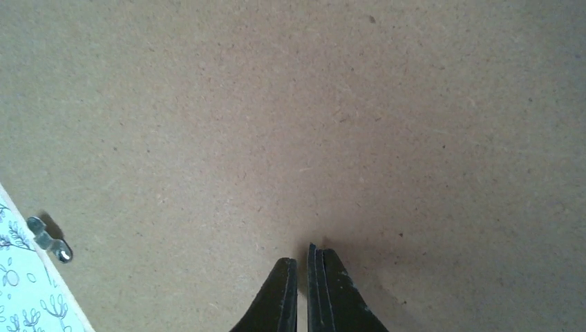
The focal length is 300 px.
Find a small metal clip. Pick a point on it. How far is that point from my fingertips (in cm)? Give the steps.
Where the fingertips would meet: pixel (300, 274), depth: about 9.5 cm
Small metal clip: pixel (52, 245), depth: about 12.0 cm
Forward = object depth - fingertip depth = 12.0 - 9.5 = 2.5 cm
Right of the fingertips: about -10.1 cm
Down from the fingertips: about -0.3 cm
Total distance = sqrt(forward^2 + right^2 + down^2) = sqrt(2.5^2 + (-10.1)^2 + (-0.3)^2) = 10.4 cm
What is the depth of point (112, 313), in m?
0.119
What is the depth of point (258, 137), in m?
0.097
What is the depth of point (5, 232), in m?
0.160
